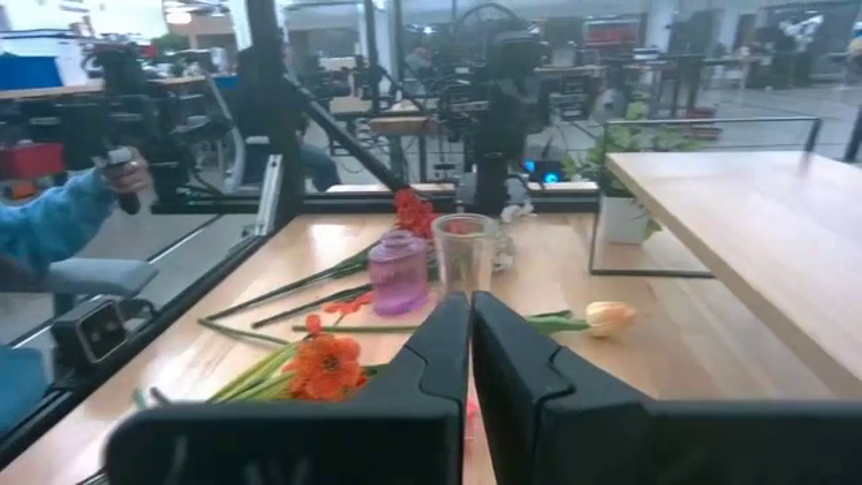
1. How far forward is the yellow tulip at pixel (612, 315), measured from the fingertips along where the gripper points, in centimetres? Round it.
25 cm
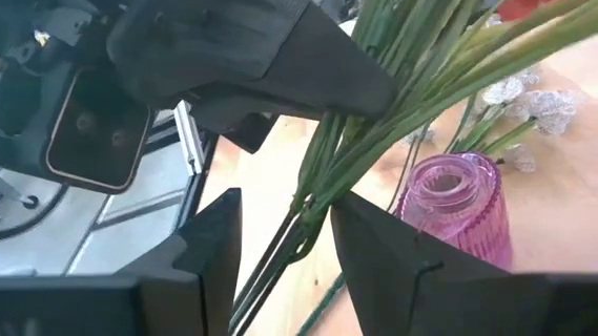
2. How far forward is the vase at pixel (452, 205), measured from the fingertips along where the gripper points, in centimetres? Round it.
5 cm
